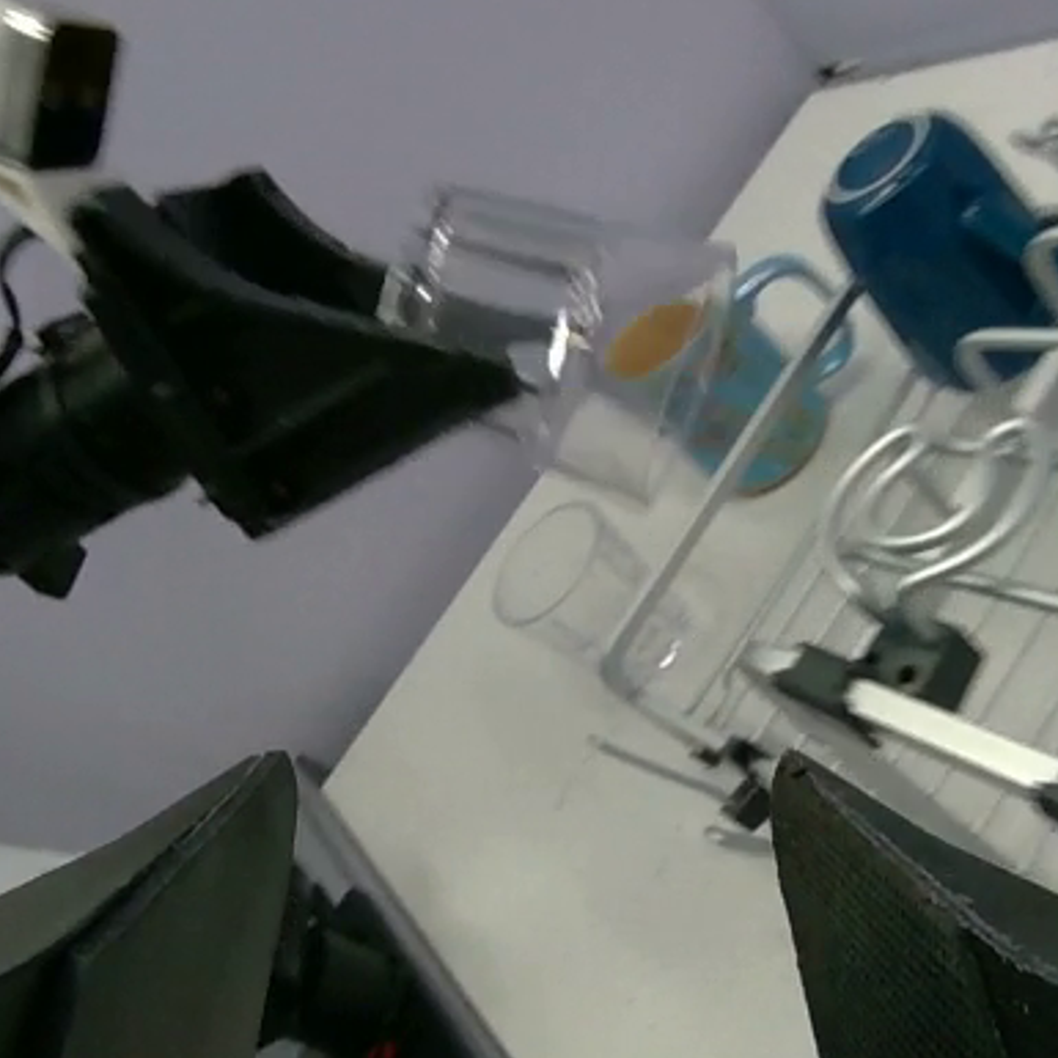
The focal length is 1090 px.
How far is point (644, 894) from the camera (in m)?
0.550
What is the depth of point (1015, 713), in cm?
45.4
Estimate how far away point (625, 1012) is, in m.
0.518
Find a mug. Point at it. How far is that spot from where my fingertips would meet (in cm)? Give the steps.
Where the fingertips would meet: pixel (528, 738), depth ~ 14.9 cm
Mug: pixel (930, 221), depth ~ 43.8 cm
Forward = object depth - fingertip depth = 43.8 - 14.9 = 28.9 cm
Right of the fingertips ~ 16.1 cm
Down from the fingertips ~ -17.6 cm
Distance = sqrt(forward**2 + right**2 + down**2) = sqrt(28.9**2 + 16.1**2 + (-17.6)**2) = 37.5 cm
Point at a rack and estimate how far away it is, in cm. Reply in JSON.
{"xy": [996, 509], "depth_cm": 20.0}
